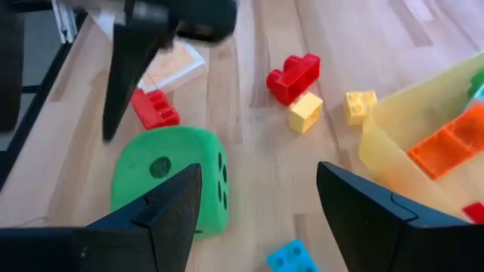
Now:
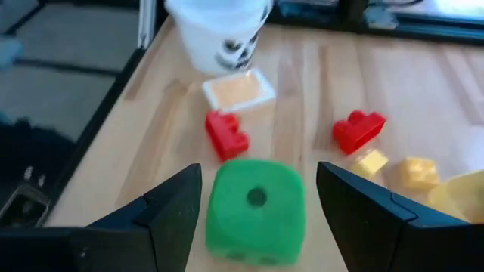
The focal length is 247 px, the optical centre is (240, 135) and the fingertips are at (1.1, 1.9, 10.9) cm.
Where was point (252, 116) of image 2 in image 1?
[184, 88]
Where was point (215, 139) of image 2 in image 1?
[142, 118]
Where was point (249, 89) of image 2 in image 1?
[176, 61]
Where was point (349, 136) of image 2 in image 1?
[282, 85]
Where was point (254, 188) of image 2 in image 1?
[158, 159]
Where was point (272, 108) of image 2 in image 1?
[205, 75]
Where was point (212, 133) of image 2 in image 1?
[138, 113]
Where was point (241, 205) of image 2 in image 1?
[144, 181]
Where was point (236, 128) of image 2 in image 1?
[164, 103]
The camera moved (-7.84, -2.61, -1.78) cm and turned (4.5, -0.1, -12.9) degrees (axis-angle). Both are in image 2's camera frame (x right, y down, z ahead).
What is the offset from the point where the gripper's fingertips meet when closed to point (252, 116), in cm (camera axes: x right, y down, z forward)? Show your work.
Same point in image 1: (184, 88)
Lens distortion: small
Without the rotation = (184, 88) rotated by (-4.5, 0.1, 12.9) degrees = (195, 97)
Shift in x = 195 - 252 = -57 px
Pixels from centre = 195 - 240 = -45 px
Depth = (focal length * move right - pixels from centre * move ahead) / shift = (247 * (-7.84) - (-45) * (-1.78)) / (-57) = (-1936.48 - 80.1) / (-57) = -2016.58 / (-57) = 35.4 cm
Right of the camera = (x - centre x) * depth / focal length = (252 - 240) * 35.4 / 247 = 1.7 cm
Down from the camera = (y - centre y) * depth / focal length = (116 - 135) * 35.4 / 247 = -2.7 cm
Offset = (right, down, depth) - fingertips = (1.7, -2.7, 35.4) - (1.1, 1.9, 10.9) = (0.6, -4.6, 24.5) cm
Between the fingers? no
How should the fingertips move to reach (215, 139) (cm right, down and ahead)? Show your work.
Same point in image 1: (142, 118)
Lens distortion: small
Without the rotation = (142, 118) rotated by (-4.5, 0.1, 12.9) degrees = (147, 116)
Shift in x = 147 - 215 = -68 px
Pixels from centre = 147 - 240 = -93 px
Depth = (focal length * move right - pixels from centre * move ahead) / shift = (247 * (-7.84) - (-93) * (-1.78)) / (-68) = (-1936.48 - 165.54) / (-68) = -2102.02 / (-68) = 30.9 cm
Right of the camera = (x - centre x) * depth / focal length = (215 - 240) * 30.9 / 247 = -3.1 cm
Down from the camera = (y - centre y) * depth / focal length = (139 - 135) * 30.9 / 247 = 0.5 cm
Offset = (right, down, depth) - fingertips = (-3.1, 0.5, 30.9) - (1.1, 1.9, 10.9) = (-4.2, -1.4, 20.0) cm
Between the fingers? no
